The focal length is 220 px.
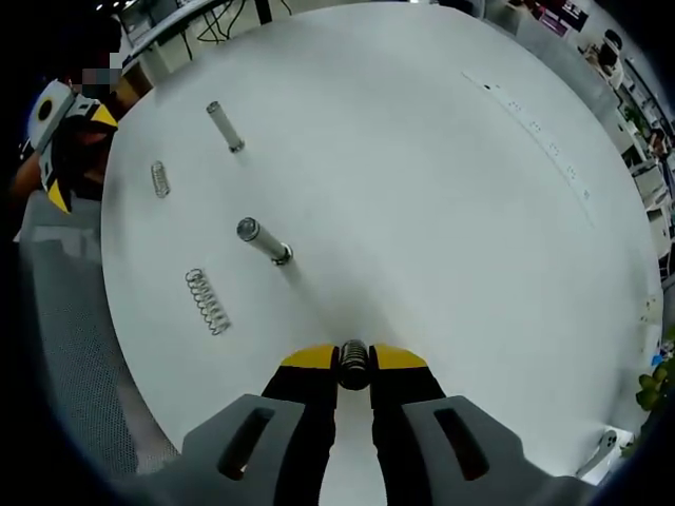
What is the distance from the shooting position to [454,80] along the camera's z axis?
0.704 ft

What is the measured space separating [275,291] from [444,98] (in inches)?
10.52

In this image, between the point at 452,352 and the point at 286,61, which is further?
the point at 286,61

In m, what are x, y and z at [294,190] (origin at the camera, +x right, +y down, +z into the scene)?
(-0.041, -0.045, 0.168)

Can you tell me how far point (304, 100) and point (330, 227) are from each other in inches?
5.91

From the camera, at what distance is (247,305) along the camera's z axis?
145mm

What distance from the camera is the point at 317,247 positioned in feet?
0.510

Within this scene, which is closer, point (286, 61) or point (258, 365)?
point (258, 365)

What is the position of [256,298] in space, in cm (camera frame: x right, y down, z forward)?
(-6.4, 3.6, 14.6)

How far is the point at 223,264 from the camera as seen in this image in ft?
0.502

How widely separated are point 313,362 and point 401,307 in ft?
0.253

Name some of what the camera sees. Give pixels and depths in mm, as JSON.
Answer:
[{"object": "coiled spring", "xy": [353, 361], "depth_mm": 104}]

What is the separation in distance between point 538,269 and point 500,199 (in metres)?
0.075

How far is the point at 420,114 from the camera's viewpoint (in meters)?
0.191

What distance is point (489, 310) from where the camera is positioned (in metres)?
0.141

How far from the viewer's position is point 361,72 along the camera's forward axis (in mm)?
213

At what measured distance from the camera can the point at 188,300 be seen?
14.5 cm
